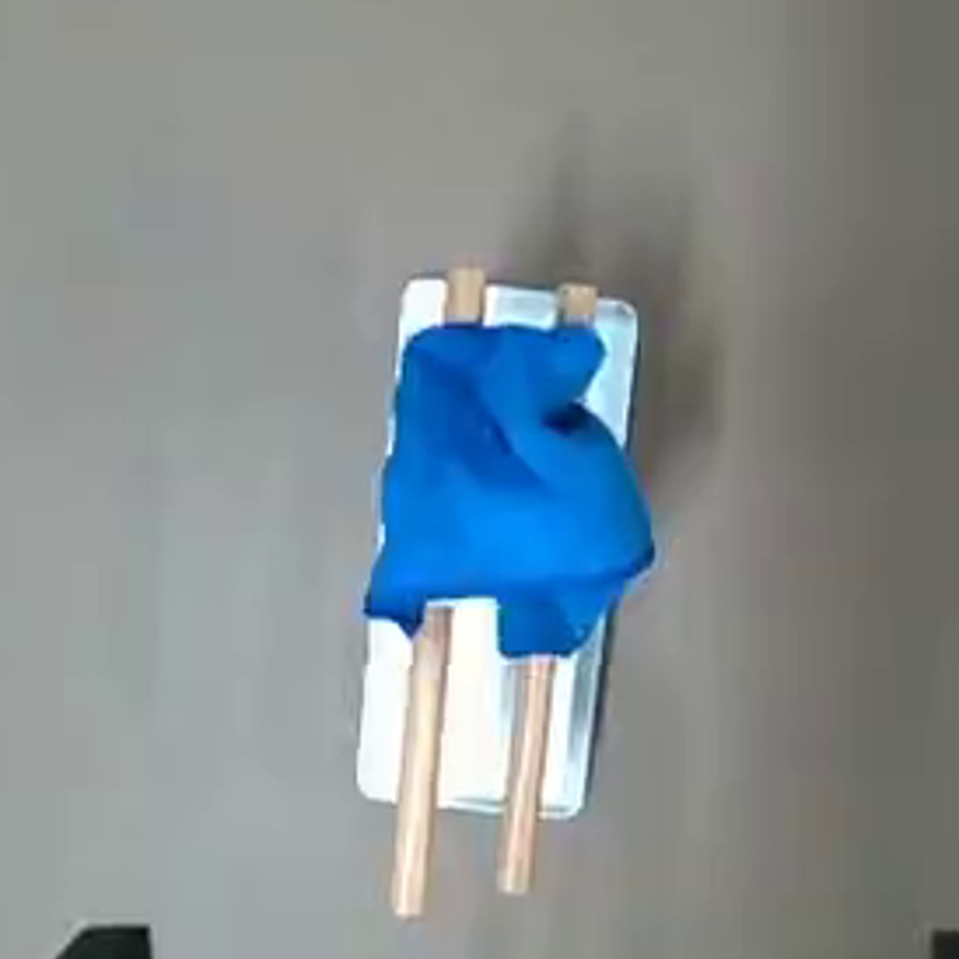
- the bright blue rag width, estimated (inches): 3.4
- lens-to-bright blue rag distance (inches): 17.0
